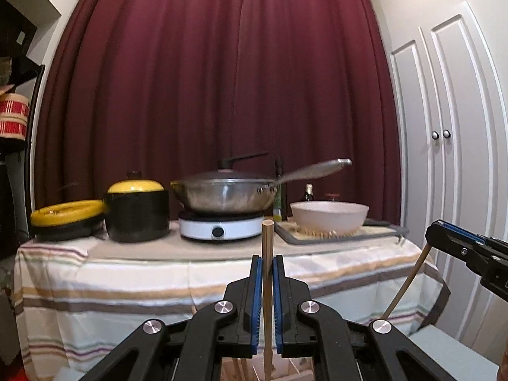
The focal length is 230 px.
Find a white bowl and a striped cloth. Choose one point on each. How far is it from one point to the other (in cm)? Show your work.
White bowl: at (332, 218), depth ~ 56.8 cm
Striped cloth: at (102, 292), depth ~ 39.0 cm
Difference in the image plane ~ 55.6 cm
Depth difference = 56.8 - 39.0 = 17.8 cm
Total distance = sqrt(difference in the image plane**2 + depth difference**2) = sqrt(55.6**2 + 17.8**2) = 58.4 cm
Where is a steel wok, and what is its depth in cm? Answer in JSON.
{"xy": [225, 193], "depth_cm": 53.8}
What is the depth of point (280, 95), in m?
0.947
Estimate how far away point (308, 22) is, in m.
0.890
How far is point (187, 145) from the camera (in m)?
0.901
